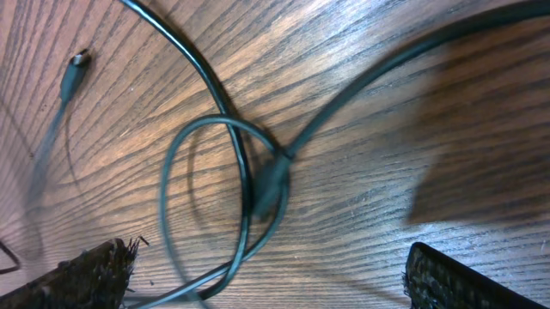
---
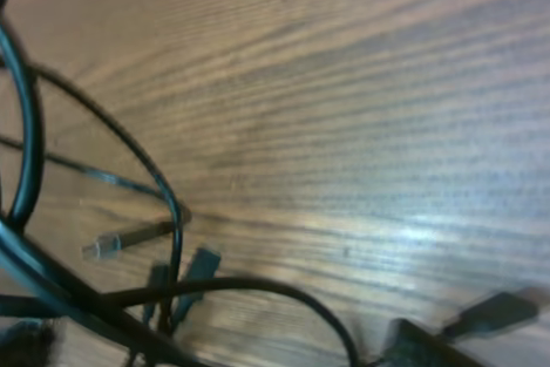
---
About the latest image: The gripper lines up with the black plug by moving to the right.
